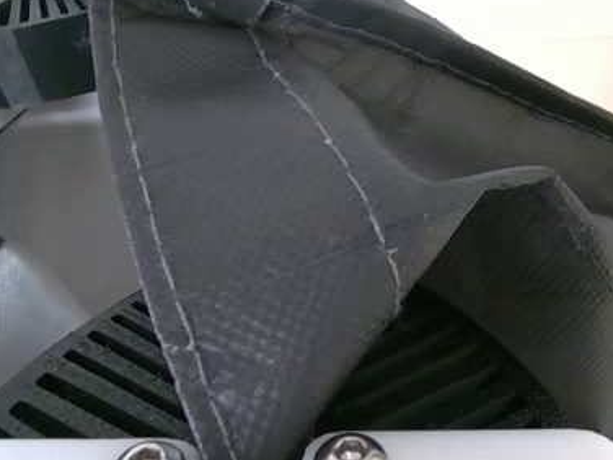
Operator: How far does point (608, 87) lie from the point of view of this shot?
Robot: 0.470 m
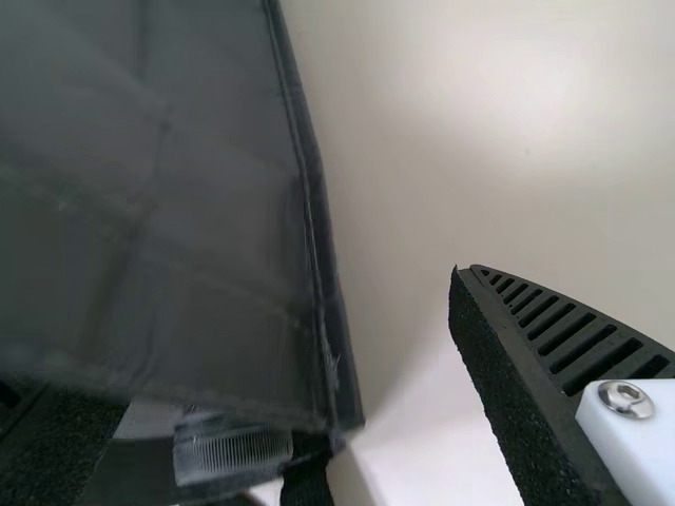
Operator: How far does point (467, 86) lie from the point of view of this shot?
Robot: 0.176 m
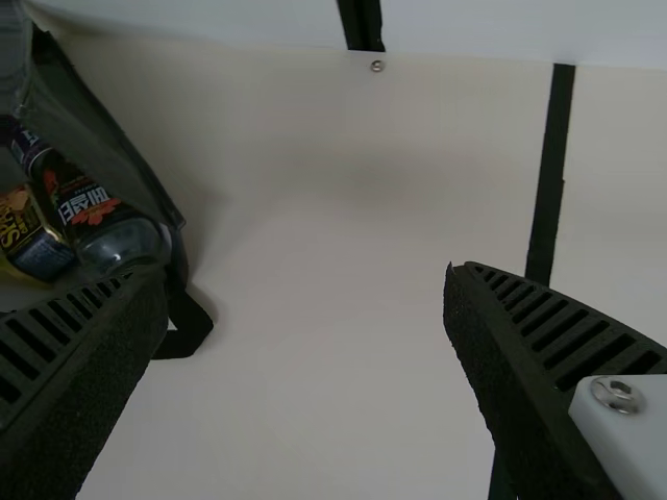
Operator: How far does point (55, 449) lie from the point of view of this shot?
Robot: 0.066 m
